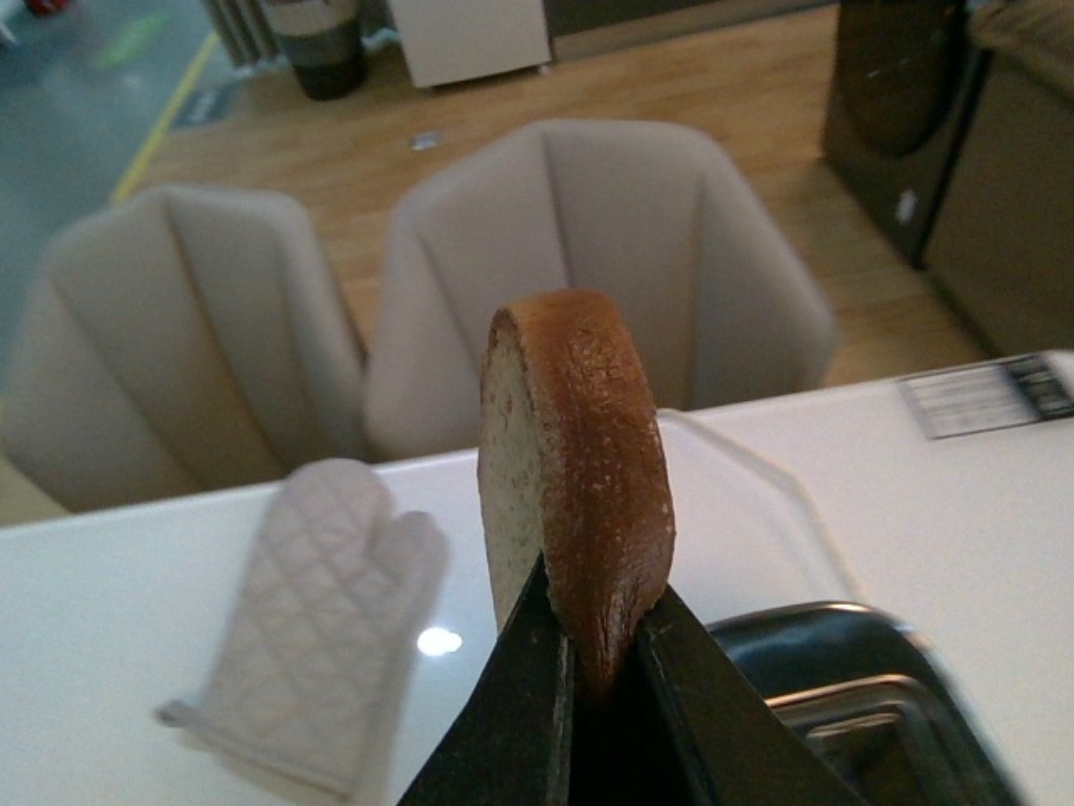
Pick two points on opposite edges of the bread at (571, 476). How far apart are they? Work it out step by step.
Physical size ≈ 5.7 cm
Opposite edges: (546, 294), (603, 697)
Size in pixels = √((603 - 546)² + (697 - 294)²) = 407 px
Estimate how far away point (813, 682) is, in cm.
28.8
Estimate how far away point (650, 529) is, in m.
0.081
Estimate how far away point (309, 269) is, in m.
0.711
